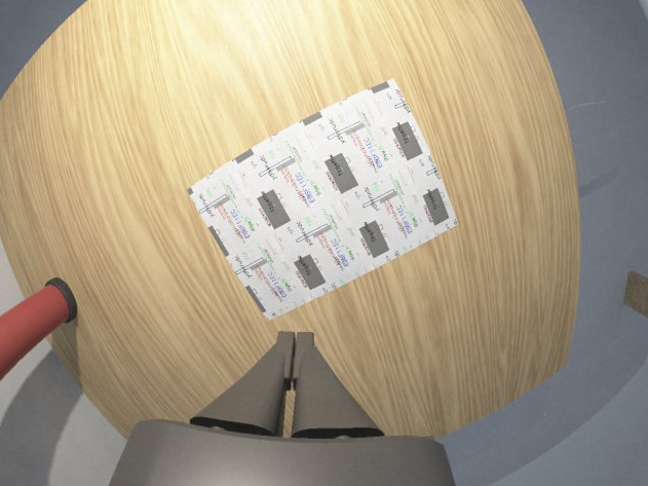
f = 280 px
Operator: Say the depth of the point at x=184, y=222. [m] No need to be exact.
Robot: 0.33m
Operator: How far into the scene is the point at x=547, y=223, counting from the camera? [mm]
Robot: 351mm
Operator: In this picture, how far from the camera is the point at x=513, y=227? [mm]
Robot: 351mm
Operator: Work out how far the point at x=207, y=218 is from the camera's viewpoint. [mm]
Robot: 331mm
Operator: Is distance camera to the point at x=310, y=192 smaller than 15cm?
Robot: No
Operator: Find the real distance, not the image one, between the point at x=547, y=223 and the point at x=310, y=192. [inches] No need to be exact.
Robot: 15in
